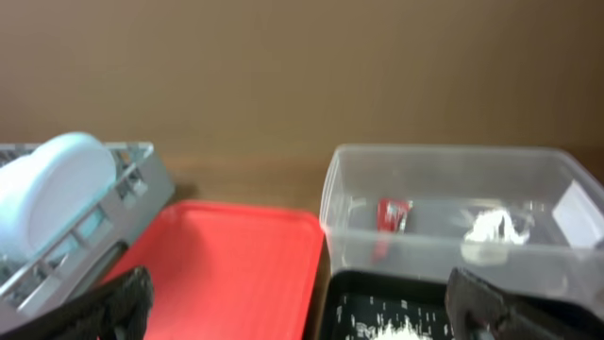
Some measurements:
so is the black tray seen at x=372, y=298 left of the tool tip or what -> No
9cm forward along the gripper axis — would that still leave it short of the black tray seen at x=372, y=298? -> Yes
